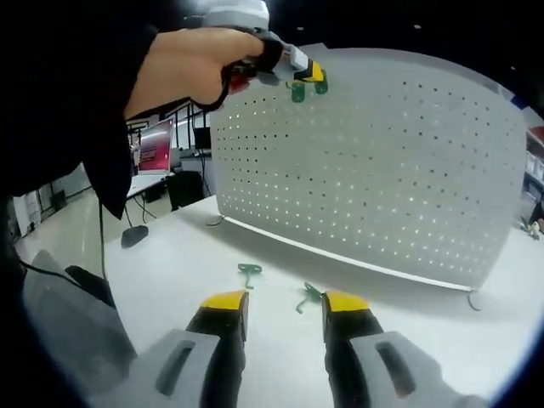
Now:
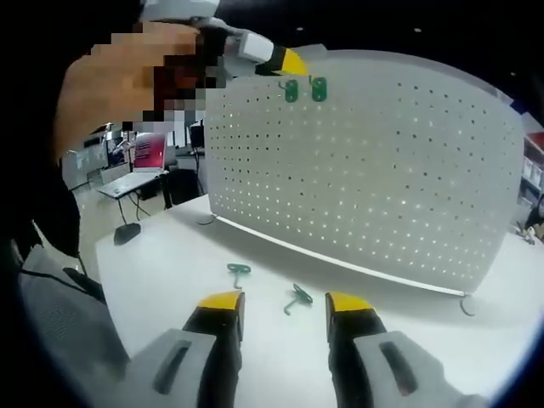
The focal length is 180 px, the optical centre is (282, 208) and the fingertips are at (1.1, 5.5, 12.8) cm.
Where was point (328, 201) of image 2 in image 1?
[337, 200]
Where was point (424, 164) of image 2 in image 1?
[430, 161]
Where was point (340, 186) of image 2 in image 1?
[348, 185]
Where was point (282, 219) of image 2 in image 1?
[291, 219]
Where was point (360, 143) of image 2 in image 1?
[367, 142]
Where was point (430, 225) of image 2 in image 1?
[437, 221]
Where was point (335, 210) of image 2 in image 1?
[344, 208]
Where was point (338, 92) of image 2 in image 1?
[344, 91]
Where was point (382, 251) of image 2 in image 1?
[390, 247]
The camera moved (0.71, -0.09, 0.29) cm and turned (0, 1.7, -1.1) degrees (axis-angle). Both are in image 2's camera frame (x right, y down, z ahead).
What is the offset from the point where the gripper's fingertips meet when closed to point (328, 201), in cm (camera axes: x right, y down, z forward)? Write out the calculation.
In image 1: (337, 200)
Lens distortion: small
Corrected for the turn = (337, 200) rotated by (0, -1.7, 1.1) degrees = (331, 201)
Shift in x = 331 − 328 = 3 px, too small to triangulate
Estimated depth ≈ 30.4 cm
Right of the camera ≈ 8.0 cm
Down from the camera ≈ -1.1 cm
Offset = (right, down, depth) − fingertips = (8.0, -1.1, 30.4) − (1.1, 5.5, 12.8) = (6.9, -6.6, 17.6) cm
Is that point where the fingertips would close? no
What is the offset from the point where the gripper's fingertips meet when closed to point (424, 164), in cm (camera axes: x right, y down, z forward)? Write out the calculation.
In image 1: (430, 161)
Lens distortion: too large to triangulate
Estimated depth ≈ 19.6 cm
Right of the camera ≈ 20.7 cm
Down from the camera ≈ -6.4 cm
Offset = (right, down, depth) − fingertips = (20.7, -6.4, 19.6) − (1.1, 5.5, 12.8) = (19.6, -11.9, 6.8) cm
Is that point where the fingertips would close? no
